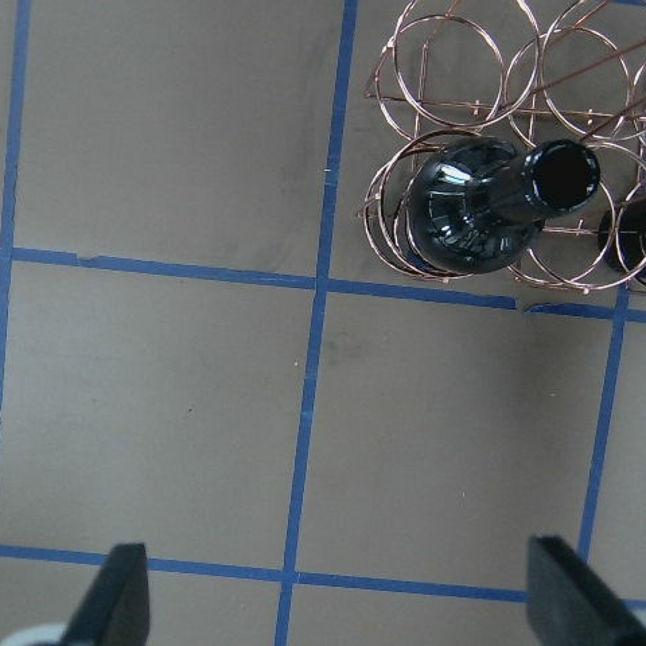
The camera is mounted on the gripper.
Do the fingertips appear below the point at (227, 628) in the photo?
no
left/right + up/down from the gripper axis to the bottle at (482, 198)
0.077 metres to the right / 0.104 metres up
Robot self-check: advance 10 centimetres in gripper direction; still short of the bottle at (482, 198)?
yes
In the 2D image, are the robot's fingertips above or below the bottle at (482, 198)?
below
